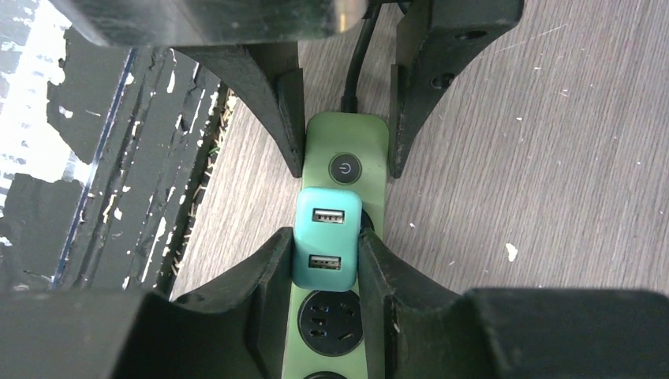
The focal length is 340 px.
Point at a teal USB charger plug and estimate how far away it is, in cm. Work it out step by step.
Position in the image: (326, 232)
Opposite edges: (322, 290), (330, 189)
Apparent span = √((330 − 322)² + (290 − 189)²) = 101 px
Physical span ≈ 3.9 cm
Distance = focal length × physical span / apparent span = 340 × 3.9 / 101 = 13.1 cm
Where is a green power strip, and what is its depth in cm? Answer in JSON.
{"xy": [347, 136], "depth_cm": 18.3}
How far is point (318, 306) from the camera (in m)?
0.17
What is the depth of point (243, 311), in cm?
7.6
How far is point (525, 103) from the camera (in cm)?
21.2
